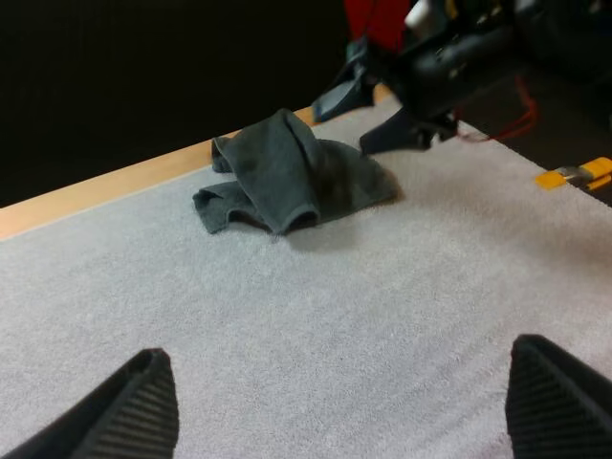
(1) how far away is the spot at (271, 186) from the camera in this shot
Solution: approximately 67.8 cm
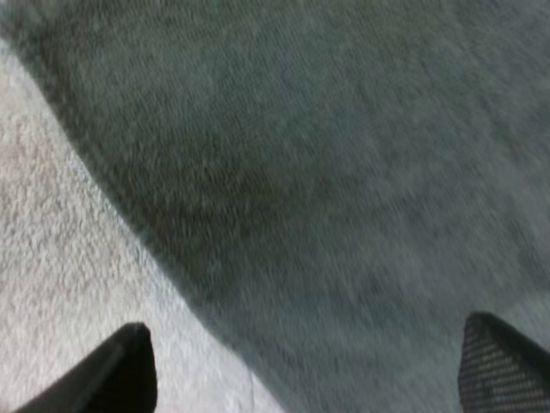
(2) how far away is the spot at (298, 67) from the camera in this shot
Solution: approximately 20.5 cm
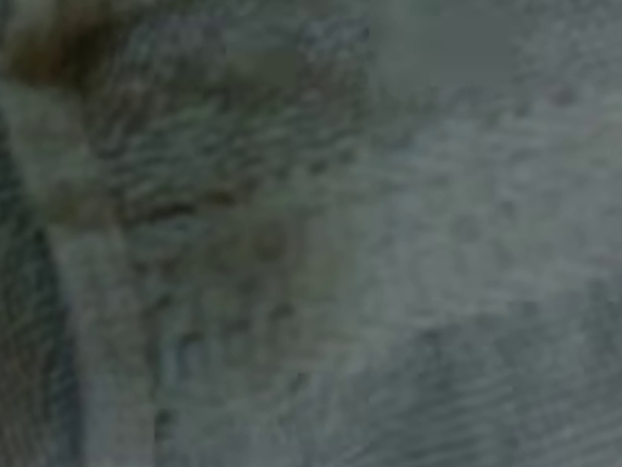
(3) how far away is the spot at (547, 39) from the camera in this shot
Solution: approximately 16.5 cm
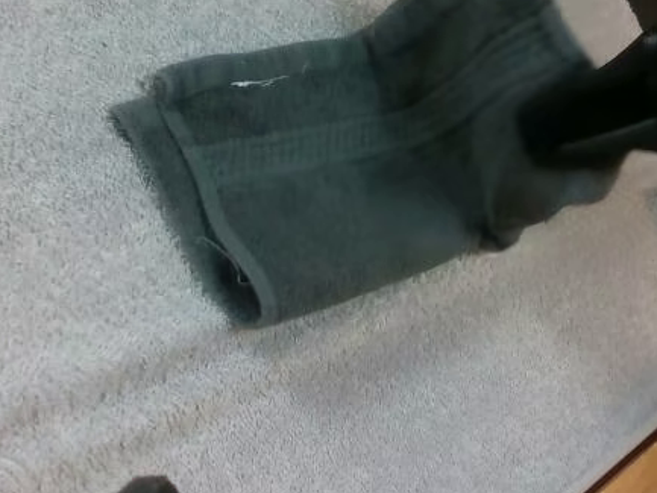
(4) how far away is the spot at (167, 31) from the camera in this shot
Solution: approximately 44.8 cm
